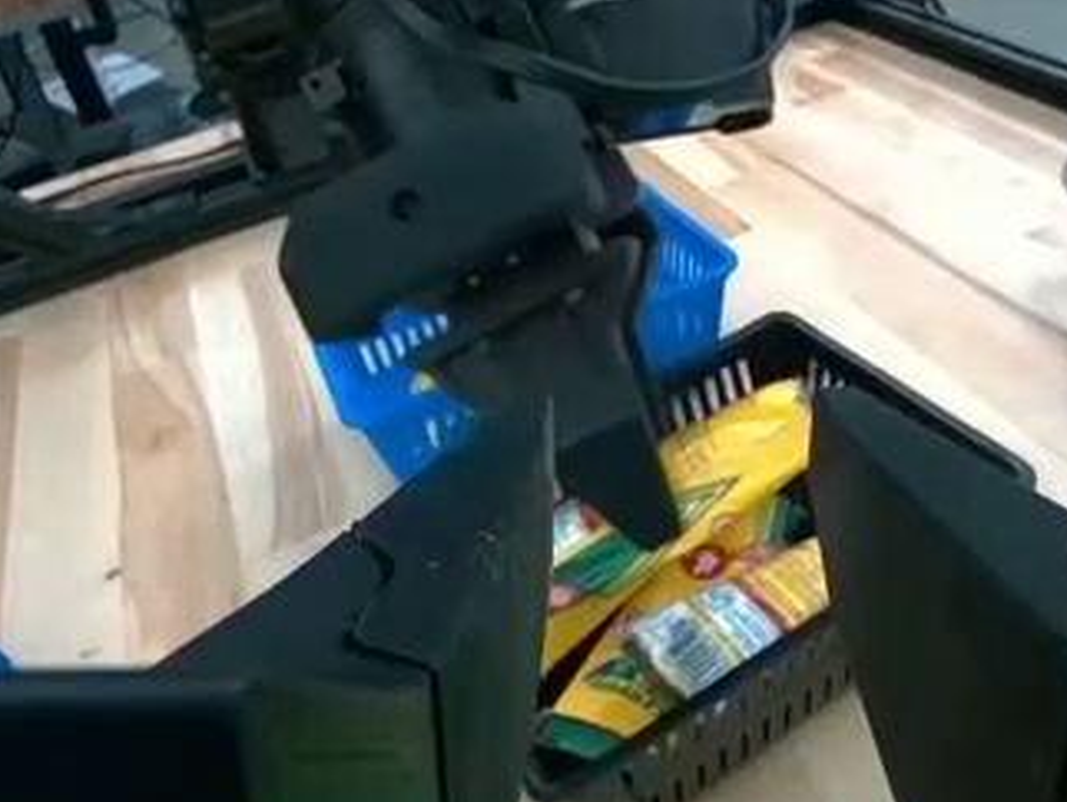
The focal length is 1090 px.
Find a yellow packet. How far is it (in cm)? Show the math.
Position in the image: (707, 634)
Opposite edges: (717, 584), (750, 656)
Size in pixels = sqrt((750 - 717)^2 + (656 - 584)^2) = 79 px
Physical size: about 2.1 cm
Depth = focal length * physical size / size in pixels = 1090 * 2.1 / 79 = 29.0 cm
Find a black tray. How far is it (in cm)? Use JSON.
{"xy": [624, 787], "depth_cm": 25.8}
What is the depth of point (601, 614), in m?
0.305
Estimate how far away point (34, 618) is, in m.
0.389
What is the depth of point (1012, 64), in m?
0.599
